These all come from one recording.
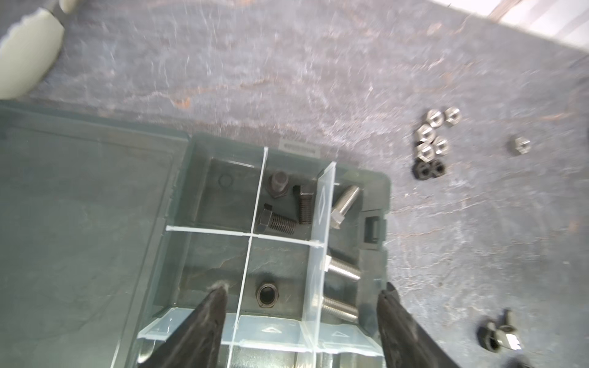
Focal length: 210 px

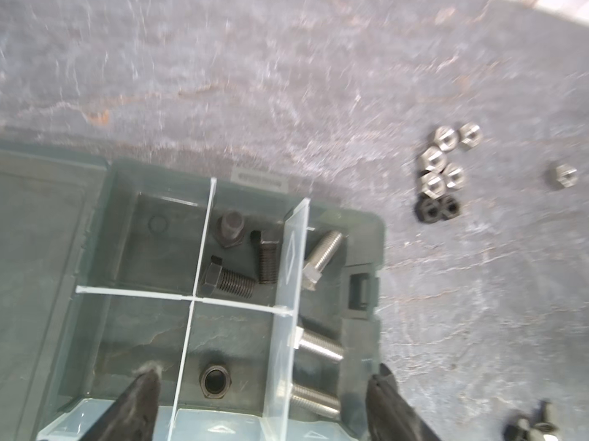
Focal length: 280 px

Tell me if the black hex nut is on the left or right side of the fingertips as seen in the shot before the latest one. right
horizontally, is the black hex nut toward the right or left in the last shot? right
